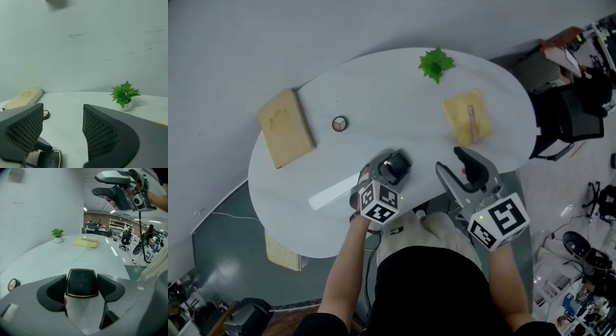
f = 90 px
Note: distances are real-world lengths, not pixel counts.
### How long would a straight line from the spot at [45, 130] to the spot at [41, 0] be?
About 24.0in.

### Is the spot at [41, 111] further back in the scene than the spot at [140, 34]? Reply YES or NO.
NO

### Camera distance of the spot at [42, 39]?
Its depth is about 16.7in.

### Report the depth value at the spot at [127, 63].
About 18.9in from the camera.

